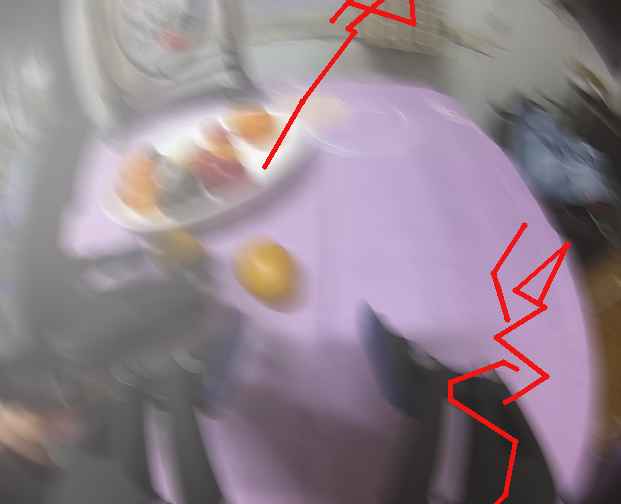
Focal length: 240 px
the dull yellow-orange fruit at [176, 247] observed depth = 15.7 cm
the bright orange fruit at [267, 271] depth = 13.9 cm
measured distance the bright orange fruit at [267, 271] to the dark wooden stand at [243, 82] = 41.1 cm
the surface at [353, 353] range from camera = 13.3 cm
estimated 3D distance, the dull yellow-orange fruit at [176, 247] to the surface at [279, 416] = 13.4 cm
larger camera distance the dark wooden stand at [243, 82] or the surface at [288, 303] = the dark wooden stand at [243, 82]
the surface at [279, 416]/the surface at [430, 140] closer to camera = the surface at [279, 416]
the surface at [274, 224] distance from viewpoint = 20.1 cm
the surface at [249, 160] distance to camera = 25.6 cm
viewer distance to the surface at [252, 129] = 25.6 cm
